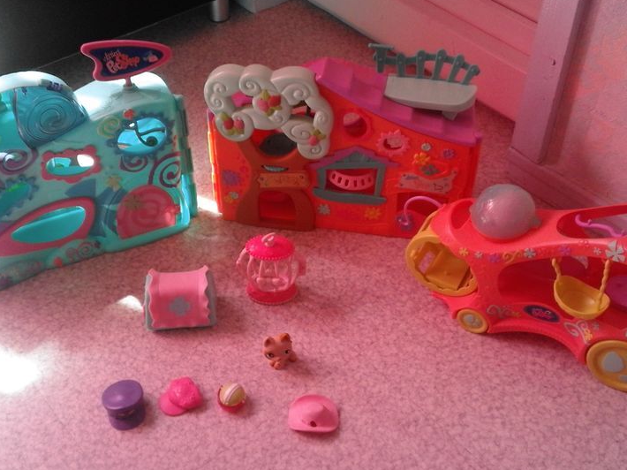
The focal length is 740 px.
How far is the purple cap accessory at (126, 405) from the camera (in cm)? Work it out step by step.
Edge pixels: (124, 379), (124, 430)
Real size ≈ 5.1 cm
Size in the image = 430 - 379 = 51 px
Distance from the camera = focal length × real size / size in the image = 740 × 5.1 / 51 = 74.0 cm
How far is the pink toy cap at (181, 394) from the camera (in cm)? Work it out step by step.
Edge pixels: (158, 404), (200, 389)
Real size ≈ 4.5 cm
Size in the image = √((200 - 158)² + (404 - 389)²) = 45 px
Distance from the camera = focal length × real size / size in the image = 740 × 4.5 / 45 = 74.0 cm
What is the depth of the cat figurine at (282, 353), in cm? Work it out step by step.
Edge pixels: (274, 335), (283, 368)
Real size ≈ 3.6 cm
Size in the image = √((283 - 274)² + (368 - 335)²) = 34 px
Distance from the camera = focal length × real size / size in the image = 740 × 3.6 / 34 = 78.4 cm
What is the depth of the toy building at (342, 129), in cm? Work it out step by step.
Edge pixels: (206, 139), (481, 139)
Real size ≈ 33.7 cm
Size in the image = 481 - 206 = 275 px
Distance from the camera = focal length × real size / size in the image = 740 × 33.7 / 275 = 90.7 cm
